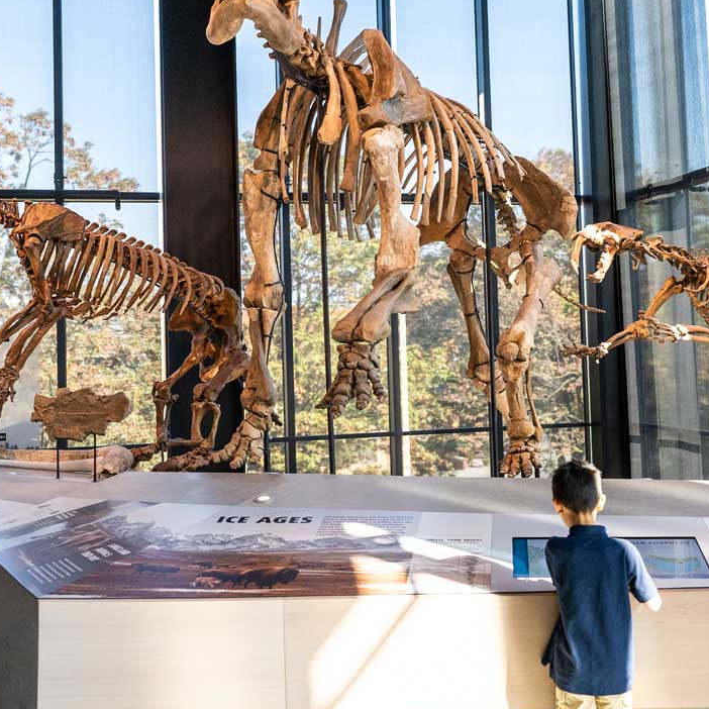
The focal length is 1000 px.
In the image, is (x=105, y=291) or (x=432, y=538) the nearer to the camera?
(x=432, y=538)

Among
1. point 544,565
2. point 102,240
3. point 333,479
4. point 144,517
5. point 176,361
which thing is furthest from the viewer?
point 176,361

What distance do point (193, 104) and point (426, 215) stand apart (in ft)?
18.0

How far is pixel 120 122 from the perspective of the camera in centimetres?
1125

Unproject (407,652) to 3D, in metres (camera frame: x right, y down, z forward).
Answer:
(0.17, 0.96, 3.28)

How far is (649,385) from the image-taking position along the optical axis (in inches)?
463

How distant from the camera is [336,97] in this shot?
201 inches

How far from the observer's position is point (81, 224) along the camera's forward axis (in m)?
6.64

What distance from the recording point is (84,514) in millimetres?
4553

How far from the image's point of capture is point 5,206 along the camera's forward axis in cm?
653

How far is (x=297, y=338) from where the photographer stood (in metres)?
11.5

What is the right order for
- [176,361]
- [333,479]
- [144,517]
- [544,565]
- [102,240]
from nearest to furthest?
[544,565] < [144,517] < [333,479] < [102,240] < [176,361]

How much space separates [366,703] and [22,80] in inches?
377

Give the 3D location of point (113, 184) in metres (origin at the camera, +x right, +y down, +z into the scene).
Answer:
(-2.66, -1.89, 11.21)

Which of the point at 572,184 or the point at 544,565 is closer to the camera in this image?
the point at 544,565

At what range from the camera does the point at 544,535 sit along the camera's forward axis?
3720 millimetres

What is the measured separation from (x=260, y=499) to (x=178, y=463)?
2352 mm

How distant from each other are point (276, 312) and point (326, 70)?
1431 mm

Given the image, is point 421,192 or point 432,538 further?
point 421,192

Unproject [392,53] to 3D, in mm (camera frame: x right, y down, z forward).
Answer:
(198, -1580, 5166)

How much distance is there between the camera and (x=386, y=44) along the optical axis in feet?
16.9

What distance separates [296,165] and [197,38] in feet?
19.5

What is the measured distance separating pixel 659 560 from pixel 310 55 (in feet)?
9.91
